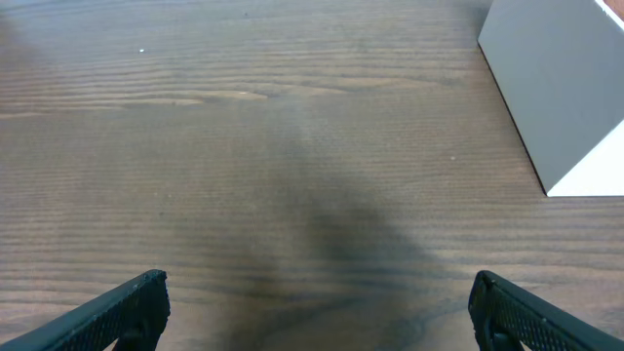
Query: From this vantage point, how far off is the spot at (158, 123)? (in centimeters) Number only.
Result: 28.3
Query: What is the distance between the spot at (545, 184) and the spot at (540, 311), measured point to point? (in centimeters) Number only.
Result: 19.0
Query: distance from camera to the spot at (173, 133)? (in centimeters) Number only.
Result: 27.6
Query: For this image, is the camera closer to the spot at (313, 97) or not, when compared with the spot at (545, 184)?
Result: No
Query: Depth of the spot at (197, 232) from the viewer? (in centimeters) Number only.
Result: 21.9
Query: The spot at (540, 311) — depth? (in centimeters) Number only.
Result: 6.7
Query: Is distance camera to the spot at (353, 186) smaller than 30 centimetres?
Result: Yes
